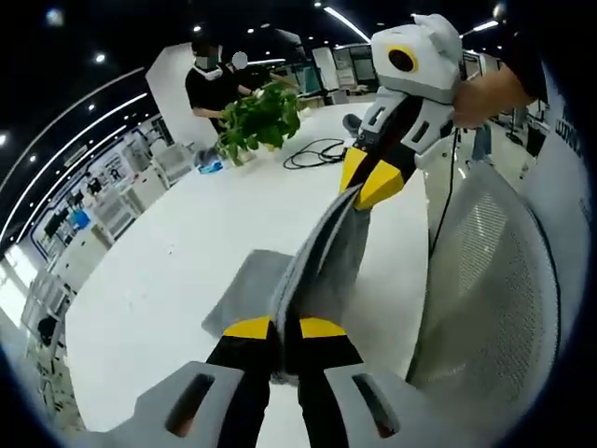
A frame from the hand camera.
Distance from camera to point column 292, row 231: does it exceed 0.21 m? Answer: yes
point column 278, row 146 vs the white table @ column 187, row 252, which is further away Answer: point column 278, row 146
